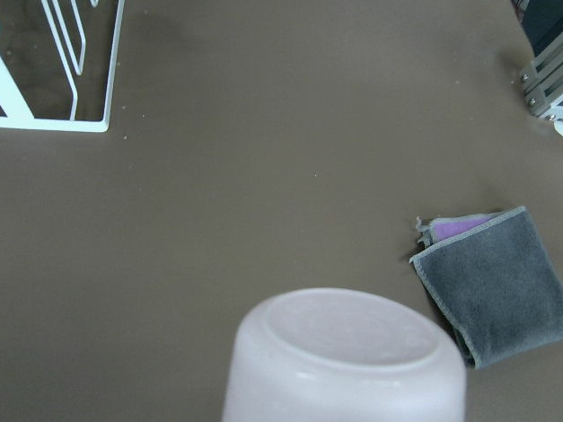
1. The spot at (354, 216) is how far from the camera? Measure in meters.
0.383m.
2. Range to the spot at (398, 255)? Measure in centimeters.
37.6cm.
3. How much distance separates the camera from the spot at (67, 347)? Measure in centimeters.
29.8cm.
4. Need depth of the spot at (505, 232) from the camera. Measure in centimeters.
39.4cm.
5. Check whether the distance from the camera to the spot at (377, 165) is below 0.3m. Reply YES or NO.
NO.
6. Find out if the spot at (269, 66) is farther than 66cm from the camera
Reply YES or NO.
NO.
